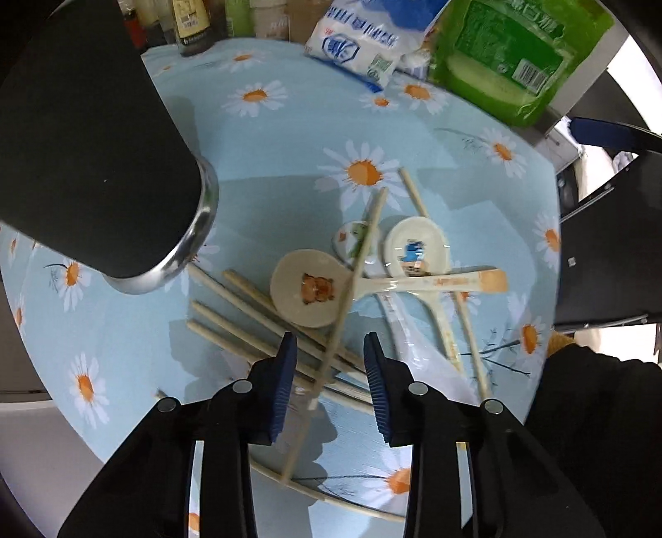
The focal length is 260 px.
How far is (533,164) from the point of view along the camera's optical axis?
192 mm

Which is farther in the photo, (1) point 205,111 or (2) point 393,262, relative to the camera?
(1) point 205,111

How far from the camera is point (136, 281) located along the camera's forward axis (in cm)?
13.2

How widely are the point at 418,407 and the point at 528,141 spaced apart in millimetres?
314

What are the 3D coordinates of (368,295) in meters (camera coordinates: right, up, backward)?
(0.021, -0.011, -0.148)

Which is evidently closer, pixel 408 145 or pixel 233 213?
pixel 233 213

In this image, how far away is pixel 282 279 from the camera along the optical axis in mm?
136

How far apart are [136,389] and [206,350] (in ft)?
0.22

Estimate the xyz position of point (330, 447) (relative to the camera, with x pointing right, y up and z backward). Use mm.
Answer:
(-1, -99, -125)

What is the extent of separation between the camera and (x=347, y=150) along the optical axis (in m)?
0.17

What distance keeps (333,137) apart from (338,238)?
8.6 centimetres

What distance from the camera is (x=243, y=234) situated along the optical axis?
152 millimetres

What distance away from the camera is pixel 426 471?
4.4cm

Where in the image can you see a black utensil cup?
(91, 145)

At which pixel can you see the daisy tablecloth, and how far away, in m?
(265,136), 0.173 m

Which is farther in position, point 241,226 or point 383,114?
point 383,114

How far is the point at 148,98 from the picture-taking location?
73 mm

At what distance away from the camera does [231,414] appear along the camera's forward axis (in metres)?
0.06

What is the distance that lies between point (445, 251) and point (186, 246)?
16.4 cm
